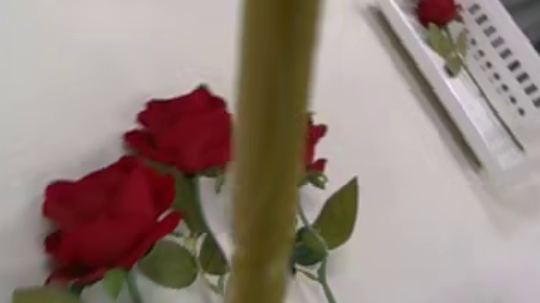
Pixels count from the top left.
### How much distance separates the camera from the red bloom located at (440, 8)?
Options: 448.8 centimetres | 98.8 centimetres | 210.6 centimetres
98.8 centimetres

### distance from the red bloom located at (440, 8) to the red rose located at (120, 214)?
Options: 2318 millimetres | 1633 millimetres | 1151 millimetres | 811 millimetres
811 millimetres

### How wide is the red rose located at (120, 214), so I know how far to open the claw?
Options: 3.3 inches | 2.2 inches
3.3 inches

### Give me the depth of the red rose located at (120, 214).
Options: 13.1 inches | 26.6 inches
13.1 inches

